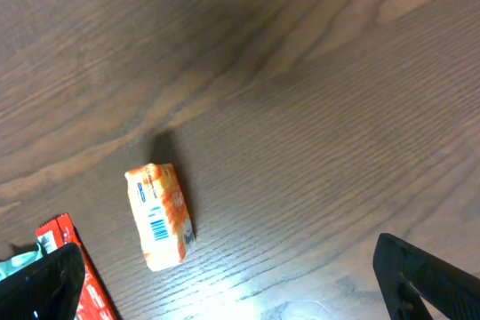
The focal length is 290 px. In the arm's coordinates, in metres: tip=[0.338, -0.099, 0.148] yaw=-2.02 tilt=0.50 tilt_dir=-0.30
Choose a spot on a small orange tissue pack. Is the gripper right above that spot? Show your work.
Small orange tissue pack: at (160, 212)
Where the gripper would land: (237, 210)
Gap right in the image ≈ -0.053 m
Gap up in the image ≈ 0.003 m
Image right, in the arm's axes = (cos(yaw), sin(yaw)) = (cos(-2.02), sin(-2.02)) = (-0.434, -0.901)
Image up, in the arm's axes = (-sin(yaw), cos(yaw)) = (0.901, -0.434)
Move = gap right × image right + gap up × image up = -0.053 × (-0.434, -0.901) + 0.003 × (0.901, -0.434) = (0.026, 0.046) m
Target = tip + move = (0.338, -0.099) + (0.026, 0.046) = (0.364, -0.053) m
Length of the move = √(0.026² + 0.046²) = 0.053 m
Lined up (within 0.02 m)? 0.053 ≥ 0.02, so no
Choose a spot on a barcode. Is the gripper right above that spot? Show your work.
Barcode: at (45, 239)
Where the gripper would land: (237, 210)
Gap right in the image ≈ -0.177 m
Gap up in the image ≈ -0.030 m
Image right, in the arm's axes = (cos(yaw), sin(yaw)) = (cos(-2.02), sin(-2.02)) = (-0.434, -0.901)
Image up, in the arm's axes = (-sin(yaw), cos(yaw)) = (0.901, -0.434)
Move = gap right × image right + gap up × image up = -0.177 × (-0.434, -0.901) + (-0.030) × (0.901, -0.434) = (0.050, 0.172) m
Target = tip + move = (0.338, -0.099) + (0.050, 0.172) = (0.388, 0.073) m
Length of the move = √(0.050² + 0.172²) = 0.179 m
Lined up (within 0.02 m)? 0.179 ≥ 0.02, so no
